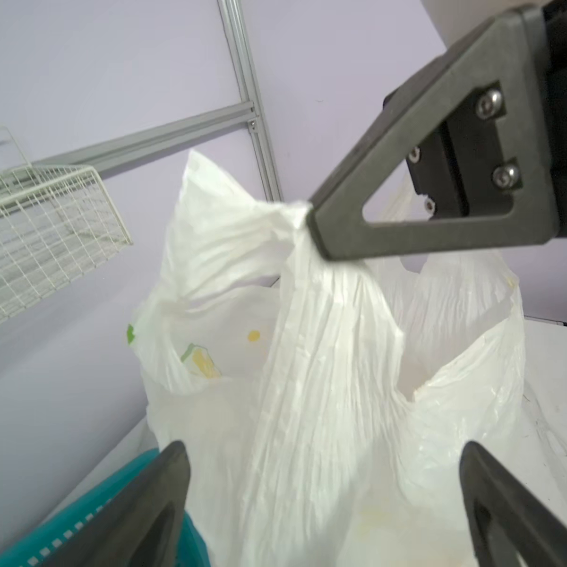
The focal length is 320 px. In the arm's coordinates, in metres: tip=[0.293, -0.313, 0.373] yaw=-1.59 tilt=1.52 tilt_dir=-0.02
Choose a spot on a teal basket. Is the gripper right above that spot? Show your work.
Teal basket: at (44, 540)
Spot straight below the gripper: (332, 489)
Error right in the picture ≈ -0.337 m
Error up in the picture ≈ 0.111 m (measured parallel to the ground, though from here the point appears below the landing spot)
Picture right, in the arm's axes = (cos(yaw), sin(yaw)) = (cos(-1.59), sin(-1.59)) = (-0.019, -1.000)
Picture up, in the arm's axes = (-sin(yaw), cos(yaw)) = (1.000, -0.019)
Move = error right × picture right + error up × picture up = -0.337 × (-0.019, -1.000) + 0.111 × (1.000, -0.019) = (0.117, 0.335) m
Target = tip + move = (0.293, -0.313) + (0.117, 0.335) = (0.410, 0.022) m
Length of the move = √(0.117² + 0.335²) = 0.355 m
Lined up (within 0.02 m)? 0.355 ≥ 0.02, so no
